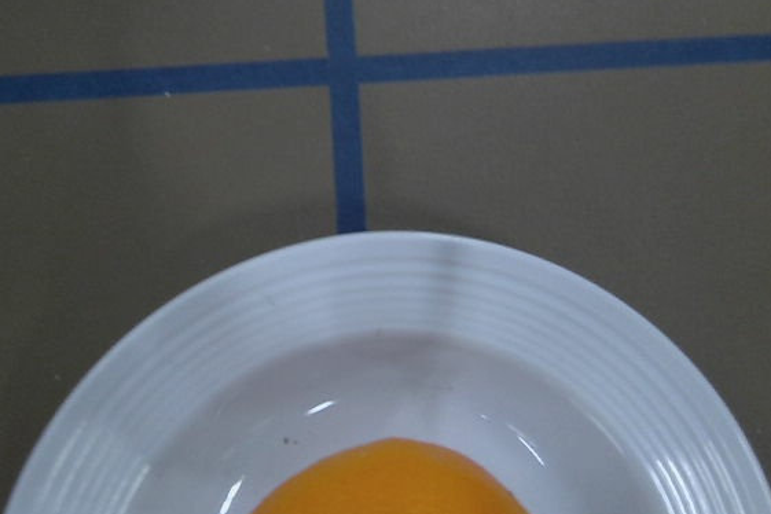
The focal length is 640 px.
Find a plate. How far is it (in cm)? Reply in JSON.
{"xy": [320, 348], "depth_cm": 18.6}
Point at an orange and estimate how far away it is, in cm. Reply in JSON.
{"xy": [388, 509], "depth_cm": 15.4}
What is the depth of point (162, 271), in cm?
21.3
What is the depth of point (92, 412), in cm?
17.6
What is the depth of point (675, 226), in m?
0.217
